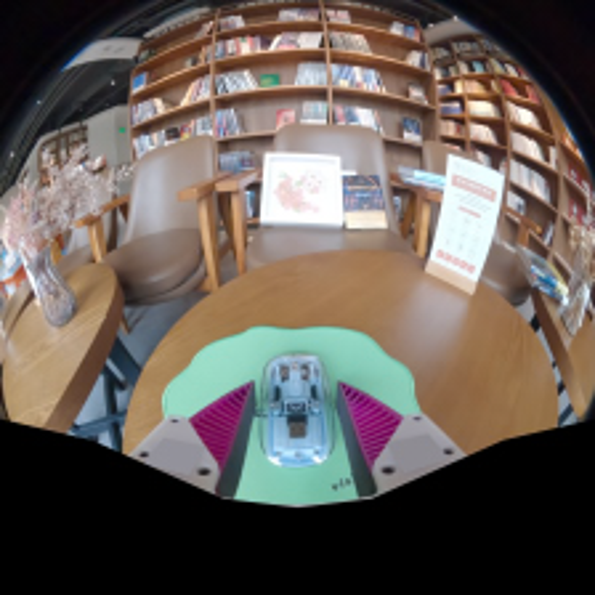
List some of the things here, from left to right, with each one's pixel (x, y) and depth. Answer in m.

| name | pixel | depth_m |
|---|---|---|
| brown leather chair | [160, 256] | 0.674 |
| book | [282, 115] | 1.487 |
| white framed picture | [298, 189] | 0.795 |
| book | [314, 112] | 1.295 |
| green mat | [351, 357] | 0.242 |
| brown leather chair | [359, 150] | 0.777 |
| book | [362, 195] | 0.783 |
| book | [410, 128] | 1.352 |
| white sign | [463, 240] | 0.311 |

